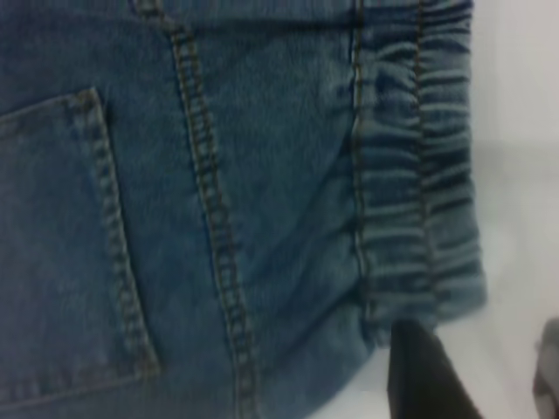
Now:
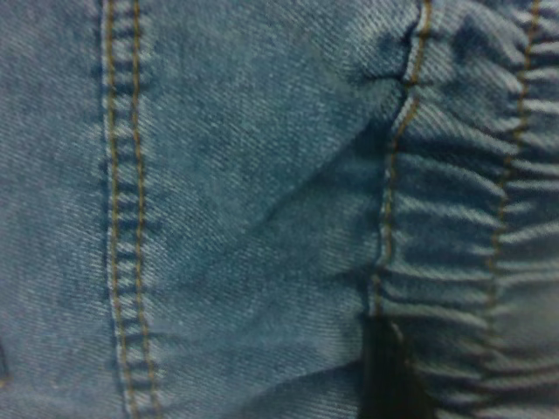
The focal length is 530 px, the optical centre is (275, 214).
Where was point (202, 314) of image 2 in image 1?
[273, 296]
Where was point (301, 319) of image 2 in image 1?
[333, 287]
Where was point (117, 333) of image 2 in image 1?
[224, 318]
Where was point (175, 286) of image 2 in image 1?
[254, 282]
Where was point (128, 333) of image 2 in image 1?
[231, 317]
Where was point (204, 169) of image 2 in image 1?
[259, 209]
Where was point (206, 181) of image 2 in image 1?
[261, 215]
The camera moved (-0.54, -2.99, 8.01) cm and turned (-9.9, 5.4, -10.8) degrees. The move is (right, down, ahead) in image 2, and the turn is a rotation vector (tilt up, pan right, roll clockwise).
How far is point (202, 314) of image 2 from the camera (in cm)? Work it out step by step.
In image 1: (273, 296)
Lens distortion: small
With the camera's turn undone = (273, 296) rotated by (9.9, -5.4, 10.8) degrees = (217, 198)
Parallax in y = 198 - 314 = -116 px
Pixels from centre = 198 - 214 = -16 px
Depth = (focal length × move down - pixels from centre × move ahead) / parallax = (530 × (-2.99) - (-16) × 8.01) / (-116) = (-1584.7 - (-128.16)) / (-116) = -1456.54 / (-116) = 12.6 cm
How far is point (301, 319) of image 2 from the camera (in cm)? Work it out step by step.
In image 1: (333, 287)
Lens distortion: small
With the camera's turn undone = (333, 287) rotated by (9.9, -5.4, 10.8) degrees = (277, 200)
Parallax in y = 200 - 319 = -119 px
Pixels from centre = 200 - 214 = -14 px
Depth = (focal length × move down - pixels from centre × move ahead) / parallax = (530 × (-2.99) - (-14) × 8.01) / (-119) = (-1584.7 - (-112.14)) / (-119) = -1472.56 / (-119) = 12.4 cm
